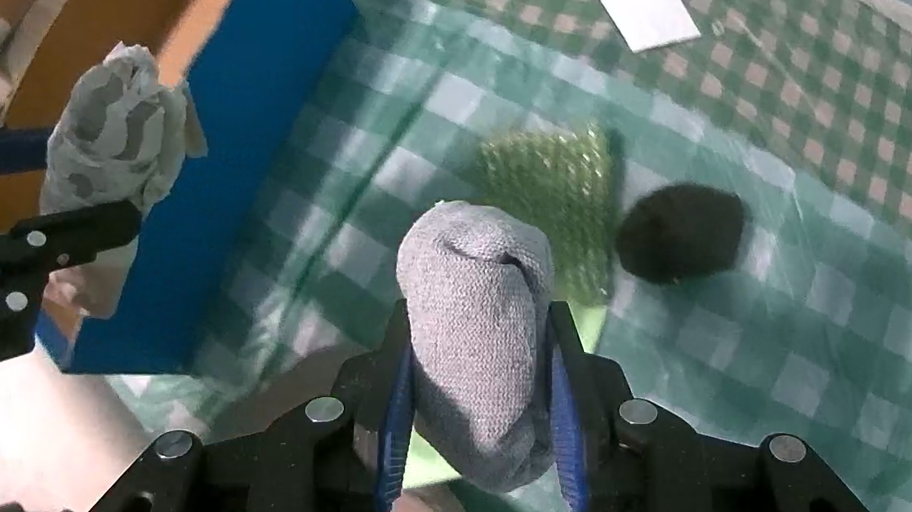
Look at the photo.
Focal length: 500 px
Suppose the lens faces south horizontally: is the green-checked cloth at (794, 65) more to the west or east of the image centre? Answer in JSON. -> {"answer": "west"}
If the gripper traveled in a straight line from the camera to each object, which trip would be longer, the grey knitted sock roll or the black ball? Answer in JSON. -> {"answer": "the black ball"}
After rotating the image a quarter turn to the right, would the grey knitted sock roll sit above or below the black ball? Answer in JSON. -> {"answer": "above"}
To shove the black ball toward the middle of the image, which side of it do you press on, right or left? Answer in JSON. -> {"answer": "right"}
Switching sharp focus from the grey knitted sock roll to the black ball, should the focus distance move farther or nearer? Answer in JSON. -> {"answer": "farther"}
